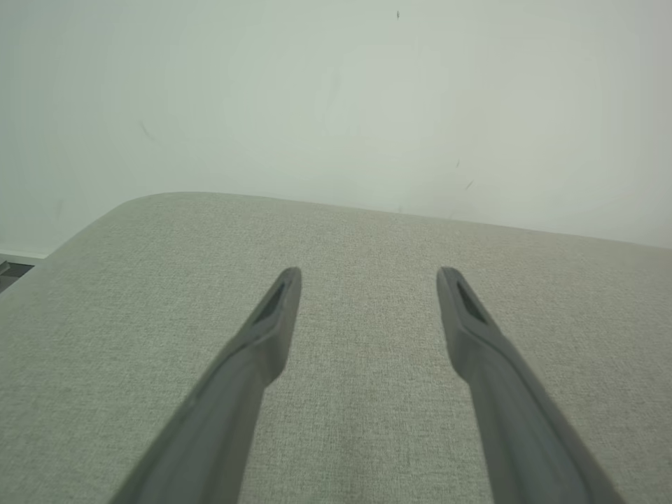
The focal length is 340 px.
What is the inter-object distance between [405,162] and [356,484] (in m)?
0.515

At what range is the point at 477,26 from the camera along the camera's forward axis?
0.482 metres

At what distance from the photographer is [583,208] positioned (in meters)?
0.621

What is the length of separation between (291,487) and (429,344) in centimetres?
12.8

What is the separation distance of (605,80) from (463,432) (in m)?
0.617

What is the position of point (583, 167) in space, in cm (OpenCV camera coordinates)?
(45.3, -15.5, 58.1)

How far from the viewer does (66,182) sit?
0.650 metres

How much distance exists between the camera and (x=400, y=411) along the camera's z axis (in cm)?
20.9

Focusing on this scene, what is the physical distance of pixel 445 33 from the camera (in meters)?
0.491

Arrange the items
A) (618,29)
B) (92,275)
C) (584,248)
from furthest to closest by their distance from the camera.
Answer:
(618,29) → (584,248) → (92,275)

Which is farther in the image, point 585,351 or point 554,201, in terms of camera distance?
point 554,201

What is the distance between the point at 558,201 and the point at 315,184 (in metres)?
0.464

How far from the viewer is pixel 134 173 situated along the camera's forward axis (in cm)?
63.5

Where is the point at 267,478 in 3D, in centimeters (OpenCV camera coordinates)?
(-3.6, 11.7, 18.0)

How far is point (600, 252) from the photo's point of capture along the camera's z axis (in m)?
0.415

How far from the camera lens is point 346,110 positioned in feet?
1.826

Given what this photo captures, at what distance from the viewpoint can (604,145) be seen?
558 mm

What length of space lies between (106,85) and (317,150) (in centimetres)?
35.3

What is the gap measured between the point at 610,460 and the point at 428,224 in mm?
296

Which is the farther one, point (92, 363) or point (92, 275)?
point (92, 275)

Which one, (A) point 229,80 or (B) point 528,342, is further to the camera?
(A) point 229,80

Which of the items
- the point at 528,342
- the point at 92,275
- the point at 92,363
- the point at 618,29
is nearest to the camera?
the point at 92,363

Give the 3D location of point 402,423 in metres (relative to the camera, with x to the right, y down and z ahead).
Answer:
(0.040, 0.102, 0.203)
